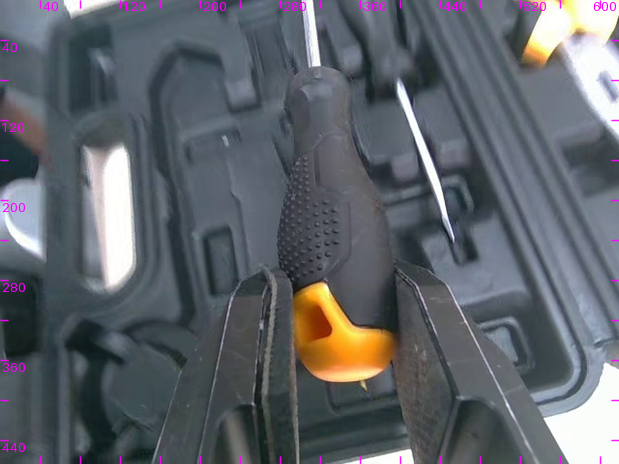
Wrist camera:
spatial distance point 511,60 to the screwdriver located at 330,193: 0.115 m.
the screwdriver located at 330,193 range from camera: 0.090 m.
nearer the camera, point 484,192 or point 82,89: Point 484,192.
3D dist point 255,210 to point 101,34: 0.147 m.
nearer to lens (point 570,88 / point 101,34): Point 570,88.
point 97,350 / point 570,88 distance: 0.218 m.
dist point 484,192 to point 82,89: 0.203 m.
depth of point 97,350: 0.154 m.
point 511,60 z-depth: 0.151 m.
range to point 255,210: 0.157 m.
